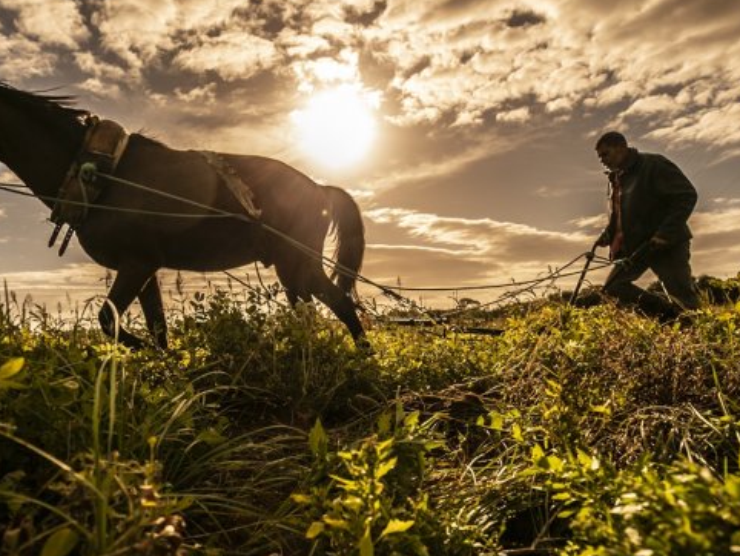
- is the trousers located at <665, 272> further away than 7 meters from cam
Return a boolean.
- False
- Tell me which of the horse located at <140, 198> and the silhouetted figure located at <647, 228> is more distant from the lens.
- The silhouetted figure is farther.
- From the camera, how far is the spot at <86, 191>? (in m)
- Looks like 3.2 meters.
